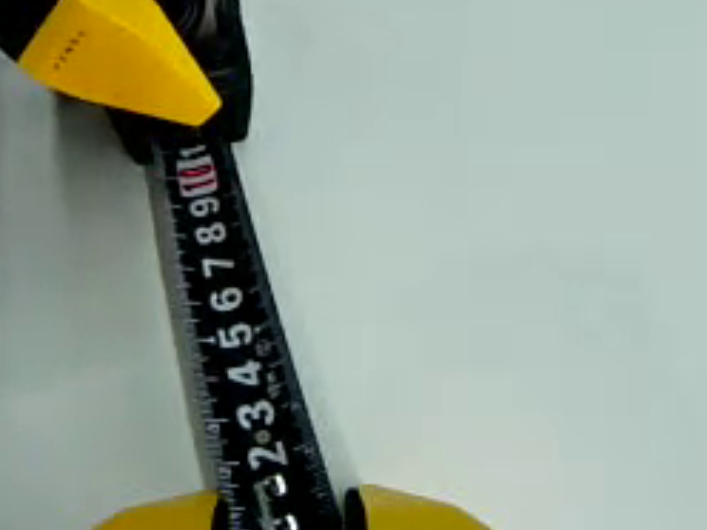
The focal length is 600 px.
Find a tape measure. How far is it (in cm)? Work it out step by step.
Location: (243, 388)
Opposite edges: (185, 362), (283, 333)
Span in pixels = sqrt((283 - 185)^2 + (362 - 333)^2) = 102 px
Real span: about 2.3 cm
Distance = focal length * real span / span in pixels = 600 * 2.3 / 102 = 13.5 cm
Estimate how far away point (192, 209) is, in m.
0.156
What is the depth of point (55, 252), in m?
0.164
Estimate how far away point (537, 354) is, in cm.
14.0
